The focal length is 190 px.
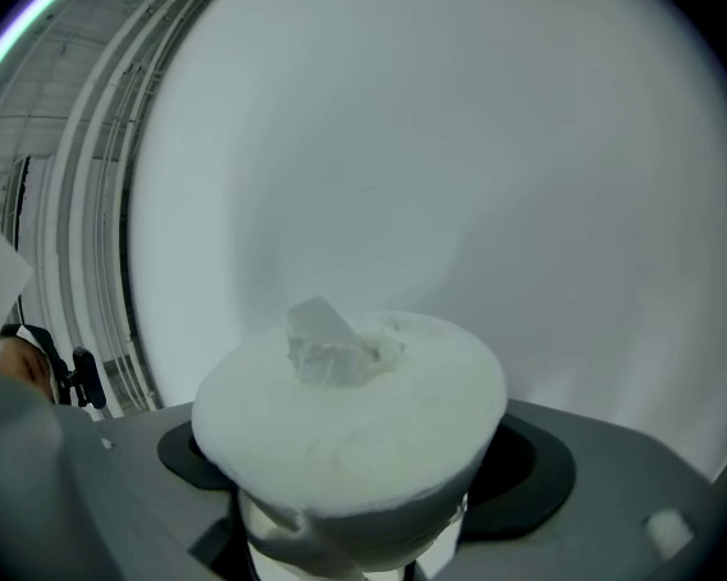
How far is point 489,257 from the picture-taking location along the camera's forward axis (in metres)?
0.113

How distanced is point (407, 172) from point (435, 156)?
0.022 meters

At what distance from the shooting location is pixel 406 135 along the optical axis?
4.50 inches

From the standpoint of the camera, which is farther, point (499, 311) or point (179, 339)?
point (179, 339)

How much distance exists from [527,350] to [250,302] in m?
0.248

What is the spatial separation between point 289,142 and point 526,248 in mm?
204

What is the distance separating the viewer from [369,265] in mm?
139

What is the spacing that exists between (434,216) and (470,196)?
2.7 centimetres

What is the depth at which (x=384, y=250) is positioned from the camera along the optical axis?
133mm

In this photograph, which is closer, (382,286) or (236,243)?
(382,286)

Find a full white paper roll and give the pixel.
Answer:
[352,406]

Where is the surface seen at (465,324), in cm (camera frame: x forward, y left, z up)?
(12.4, -7.0, -2.3)

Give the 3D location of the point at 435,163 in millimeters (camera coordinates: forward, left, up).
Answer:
(113, -49, 85)

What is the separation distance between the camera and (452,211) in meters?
0.115

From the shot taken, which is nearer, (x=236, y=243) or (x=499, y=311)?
(x=499, y=311)

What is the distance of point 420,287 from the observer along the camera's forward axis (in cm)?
13.0

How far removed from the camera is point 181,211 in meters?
0.214

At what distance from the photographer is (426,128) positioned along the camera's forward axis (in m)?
0.109
